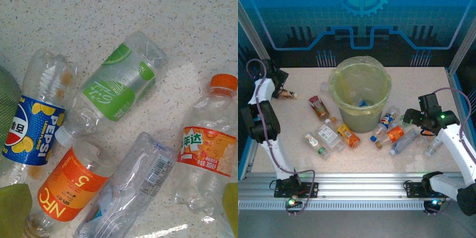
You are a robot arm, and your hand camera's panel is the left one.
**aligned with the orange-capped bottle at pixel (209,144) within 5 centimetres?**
No.

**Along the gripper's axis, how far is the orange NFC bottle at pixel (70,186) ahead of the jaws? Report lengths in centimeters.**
~8.7 centimetres.

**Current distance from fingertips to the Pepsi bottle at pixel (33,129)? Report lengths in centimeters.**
~17.4 centimetres.

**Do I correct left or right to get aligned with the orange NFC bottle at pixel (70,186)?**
Left.

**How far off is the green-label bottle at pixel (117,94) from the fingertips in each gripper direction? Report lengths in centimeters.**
Left 0.8 centimetres, then up 0.4 centimetres, then forward 13.6 centimetres.

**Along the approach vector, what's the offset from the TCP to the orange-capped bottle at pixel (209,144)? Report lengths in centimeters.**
~9.8 centimetres.

